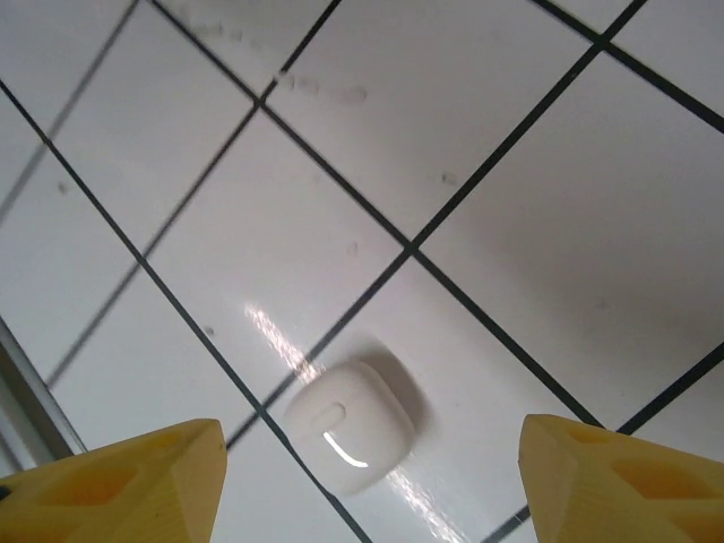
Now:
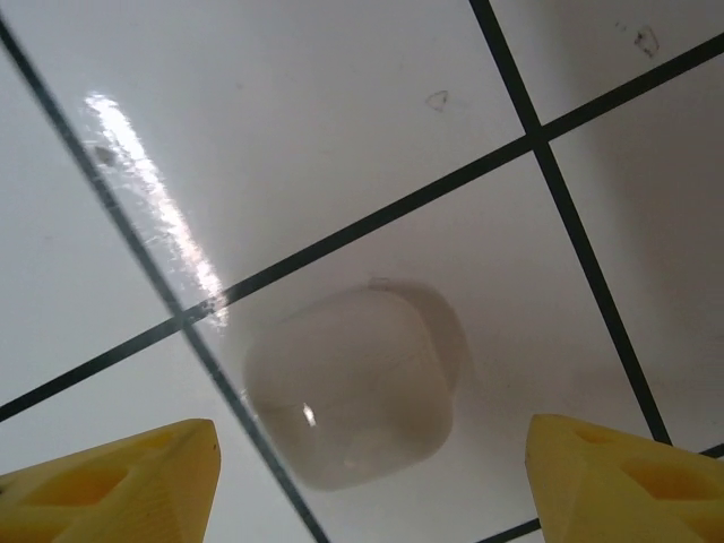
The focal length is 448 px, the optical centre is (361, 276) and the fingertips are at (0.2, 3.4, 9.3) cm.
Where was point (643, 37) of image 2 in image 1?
[446, 177]
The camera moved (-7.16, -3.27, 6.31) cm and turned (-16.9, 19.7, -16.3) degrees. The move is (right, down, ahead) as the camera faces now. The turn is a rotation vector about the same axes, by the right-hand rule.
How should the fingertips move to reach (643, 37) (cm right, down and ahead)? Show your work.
Same point in image 1: (446, 177)
Lens distortion: small
With the camera's turn undone = (446, 177) rotated by (16.9, -19.7, 16.3) degrees = (339, 37)
Shift in x = 339 − 643 = -304 px
Pixels from centre = 339 − 361 = -22 px
Depth = (focal length × move right − pixels from centre × move ahead) ÷ shift = (448 × (-7.16) − (-22) × 6.31) ÷ (-304) = (-3207.68 − (-138.82)) ÷ (-304) = -3068.86 ÷ (-304) = 10.1 cm
Right of the camera = (x − centre x) × depth ÷ focal length = (643 − 361) × 10.1 ÷ 448 = 6.4 cm
Down from the camera = (y − centre y) × depth ÷ focal length = (37 − 276) × 10.1 ÷ 448 = -5.4 cm
From the fingertips = (right, down, depth) − fingertips = (6.4, -5.4, 10.1) − (0.2, 3.4, 9.3) = (6.2, -8.8, 0.8) cm
If I closed now, would that point be between the fingertips? no
